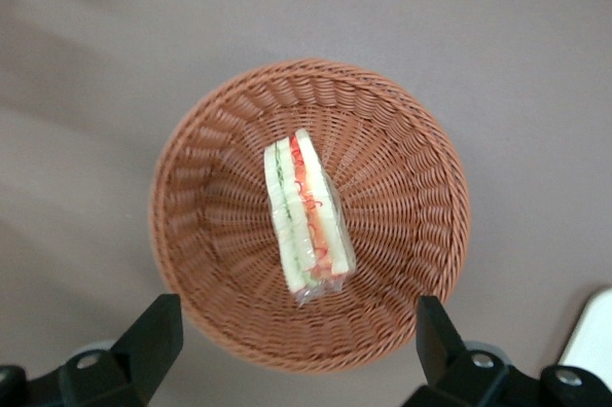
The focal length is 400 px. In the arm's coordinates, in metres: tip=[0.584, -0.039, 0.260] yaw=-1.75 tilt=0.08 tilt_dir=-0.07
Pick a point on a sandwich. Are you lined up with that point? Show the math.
Sandwich: pixel (304, 216)
Where the gripper would land: (316, 226)
Gap right in the picture ≈ -0.009 m
Gap up in the picture ≈ 0.007 m
Picture right, in the arm's axes = (cos(yaw), sin(yaw)) = (cos(-1.75), sin(-1.75)) = (-0.178, -0.984)
Picture up, in the arm's axes = (-sin(yaw), cos(yaw)) = (0.984, -0.178)
Move = gap right · picture right + gap up · picture up = -0.009 · (-0.178, -0.984) + 0.007 · (0.984, -0.178) = (0.008, 0.008) m
Goal = tip + move = (0.584, -0.039) + (0.008, 0.008) = (0.592, -0.031) m
Length of the move = √(0.008² + 0.008²) = 0.011 m
Lined up (within 0.02 m)? 0.011 < 0.02, so yes
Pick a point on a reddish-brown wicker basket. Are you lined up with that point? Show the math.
Reddish-brown wicker basket: pixel (411, 189)
Where the gripper would land: (316, 226)
Gap right in the picture ≈ 0.092 m
Gap up in the picture ≈ 0.017 m
Picture right, in the arm's axes = (cos(yaw), sin(yaw)) = (cos(-1.75), sin(-1.75)) = (-0.178, -0.984)
Picture up, in the arm's axes = (-sin(yaw), cos(yaw)) = (0.984, -0.178)
Move = gap right · picture right + gap up · picture up = 0.092 · (-0.178, -0.984) + 0.017 · (0.984, -0.178) = (0.000, -0.094) m
Goal = tip + move = (0.584, -0.039) + (0.000, -0.094) = (0.584, -0.133) m
Length of the move = √(0.000² + (-0.094)²) = 0.094 m
Lined up (within 0.02 m)? 0.094 ≥ 0.02, so no
